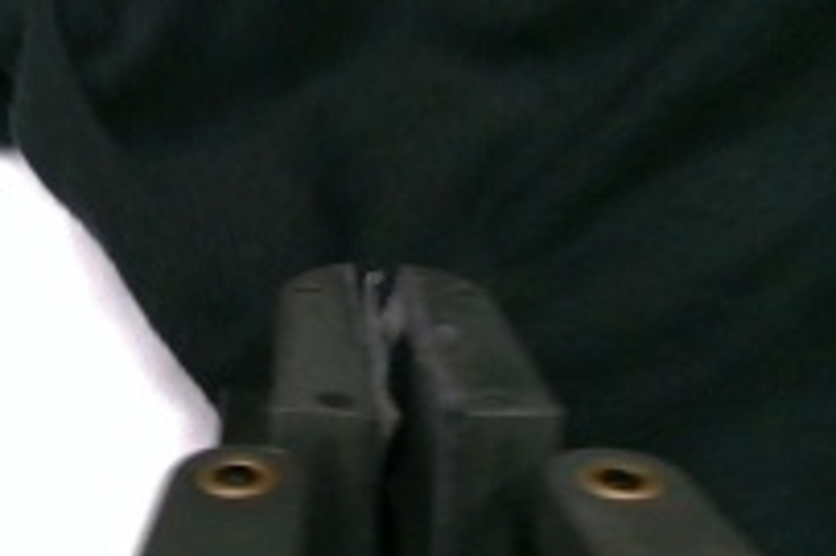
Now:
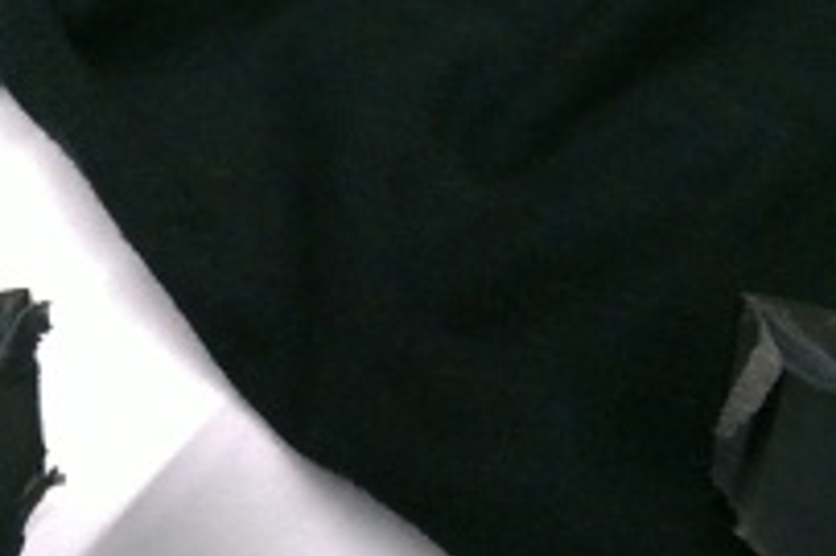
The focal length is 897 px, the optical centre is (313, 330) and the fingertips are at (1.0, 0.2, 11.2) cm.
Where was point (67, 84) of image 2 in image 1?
[95, 165]
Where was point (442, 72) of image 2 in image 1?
[474, 147]
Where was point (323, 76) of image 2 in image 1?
[352, 149]
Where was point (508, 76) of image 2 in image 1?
[541, 154]
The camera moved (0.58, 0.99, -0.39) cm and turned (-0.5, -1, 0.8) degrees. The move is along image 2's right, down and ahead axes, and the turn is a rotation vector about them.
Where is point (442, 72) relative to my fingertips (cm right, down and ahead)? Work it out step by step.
In image 1: (474, 147)
Lens distortion: small
Corrected for the turn = (474, 147) rotated by (0.5, 1, -0.8) degrees = (488, 136)
Shift in y = 136 - 72 = 64 px
Pixels from centre = 136 - 330 = -194 px
Depth = (focal length · move down - pixels from centre · move ahead) / shift = (897 · 0.99 - (-194) · (-0.39)) / 64 = (888.03 - 75.66) / 64 = 812.37 / 64 = 12.7 cm
Right of the camera = (x - centre x) · depth / focal length = (442 - 313) · 12.7 / 897 = 1.8 cm
Down from the camera = (y - centre y) · depth / focal length = (72 - 330) · 12.7 / 897 = -3.7 cm
From the fingertips = (right, down, depth) - fingertips = (1.8, -3.7, 12.7) - (1.0, 0.2, 11.2) = (0.8, -3.9, 1.5) cm
Would the fingertips close on that exact spot? no
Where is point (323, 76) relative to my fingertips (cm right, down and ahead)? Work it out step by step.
In image 1: (352, 149)
Lens distortion: small
Corrected for the turn = (352, 149) rotated by (0.5, 1, -0.8) degrees = (365, 140)
Shift in y = 140 - 76 = 64 px
Pixels from centre = 140 - 330 = -190 px
Depth = (focal length · move down - pixels from centre · move ahead) / shift = (897 · 0.99 - (-190) · (-0.39)) / 64 = (888.03 - 74.1) / 64 = 813.93 / 64 = 12.7 cm
Right of the camera = (x - centre x) · depth / focal length = (323 - 313) · 12.7 / 897 = 0.1 cm
Down from the camera = (y - centre y) · depth / focal length = (76 - 330) · 12.7 / 897 = -3.6 cm
From the fingertips = (right, down, depth) - fingertips = (0.1, -3.6, 12.7) - (1.0, 0.2, 11.2) = (-0.9, -3.8, 1.5) cm
Would the fingertips close on that exact spot? no
